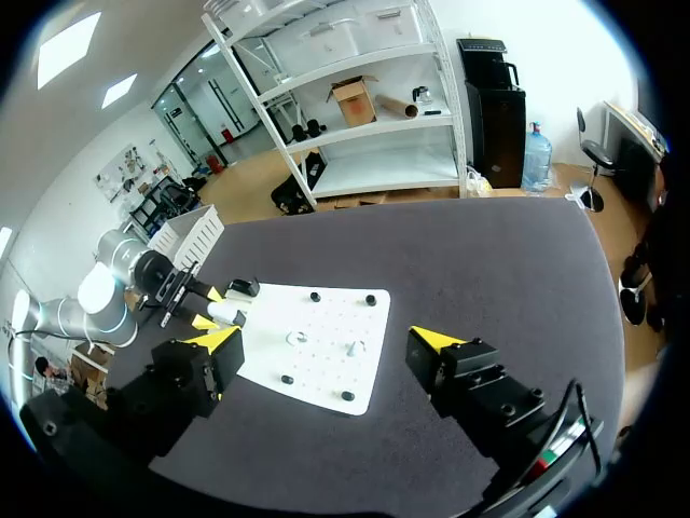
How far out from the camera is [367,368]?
231 mm

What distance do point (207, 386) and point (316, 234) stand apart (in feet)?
1.202

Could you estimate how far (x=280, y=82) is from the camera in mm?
1134

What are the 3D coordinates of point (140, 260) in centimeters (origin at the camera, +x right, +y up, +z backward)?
(-29.5, -1.3, -26.1)

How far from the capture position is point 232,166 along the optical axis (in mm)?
3902

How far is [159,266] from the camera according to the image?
287mm

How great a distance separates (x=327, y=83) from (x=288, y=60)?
1.173 feet

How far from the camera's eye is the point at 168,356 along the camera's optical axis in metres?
0.060

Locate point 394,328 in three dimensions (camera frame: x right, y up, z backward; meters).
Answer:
(0.075, -0.092, -0.257)

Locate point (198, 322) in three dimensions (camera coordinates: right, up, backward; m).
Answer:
(-0.205, -0.109, -0.298)

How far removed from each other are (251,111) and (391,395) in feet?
13.340

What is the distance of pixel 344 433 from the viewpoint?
19.2 centimetres

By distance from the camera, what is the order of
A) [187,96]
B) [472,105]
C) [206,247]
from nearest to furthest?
1. [206,247]
2. [472,105]
3. [187,96]

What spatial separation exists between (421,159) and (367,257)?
1.489 meters

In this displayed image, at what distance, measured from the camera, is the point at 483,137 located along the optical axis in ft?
3.502

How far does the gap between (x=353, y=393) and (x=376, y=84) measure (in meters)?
1.715

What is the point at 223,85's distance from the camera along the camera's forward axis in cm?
270.3

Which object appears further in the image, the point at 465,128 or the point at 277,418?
the point at 465,128

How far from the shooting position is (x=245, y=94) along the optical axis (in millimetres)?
2844

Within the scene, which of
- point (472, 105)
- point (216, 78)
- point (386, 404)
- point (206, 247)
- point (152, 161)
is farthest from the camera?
point (152, 161)

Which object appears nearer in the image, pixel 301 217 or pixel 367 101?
pixel 301 217

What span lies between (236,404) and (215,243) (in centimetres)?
43.1

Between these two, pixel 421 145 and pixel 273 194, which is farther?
pixel 273 194
